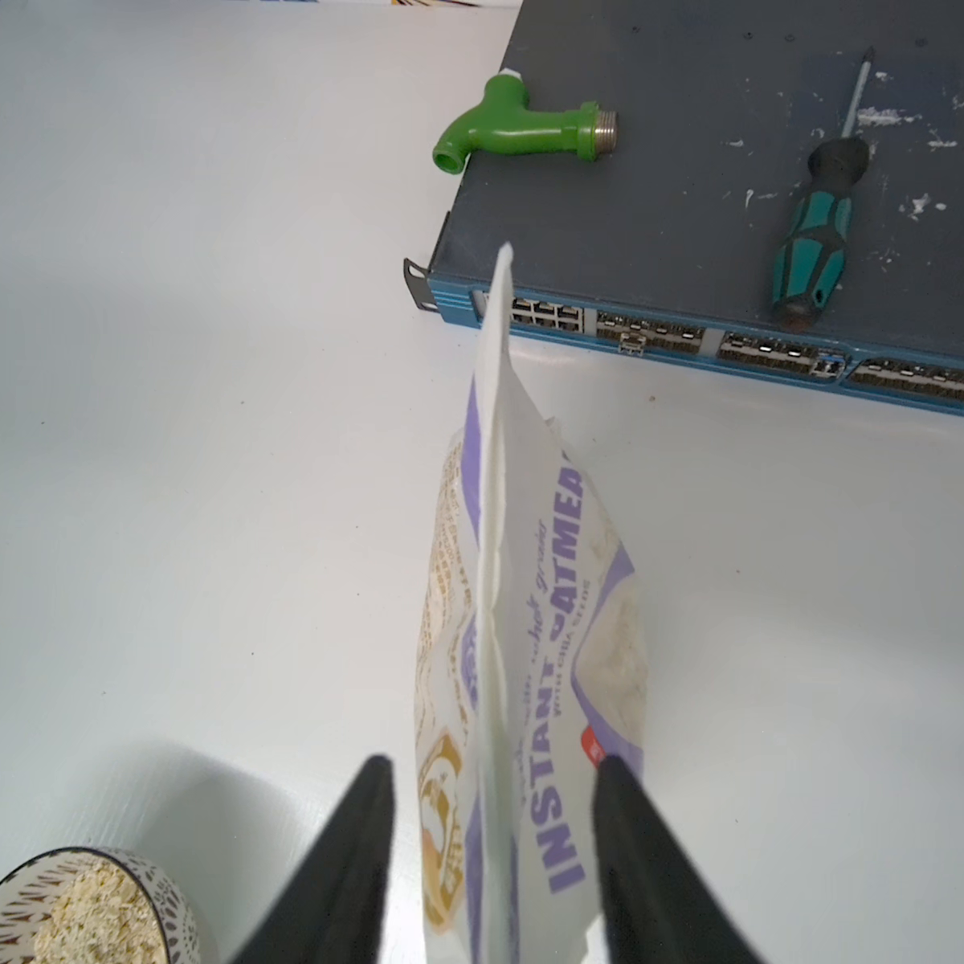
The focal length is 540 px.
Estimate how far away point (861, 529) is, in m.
0.278
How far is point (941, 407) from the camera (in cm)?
28.4
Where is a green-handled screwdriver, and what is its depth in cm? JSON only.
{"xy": [811, 259], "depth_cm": 24.6}
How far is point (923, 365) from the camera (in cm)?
26.8
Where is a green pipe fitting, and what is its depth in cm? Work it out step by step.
Pixel: (500, 128)
Edges: (450, 125), (600, 110)
Apparent span = sqrt((600 - 450)^2 + (125 - 110)^2) = 151 px
True span ≈ 8.7 cm
Distance = focal length * true span / apparent span = 540 * 8.7 / 151 = 31.1 cm
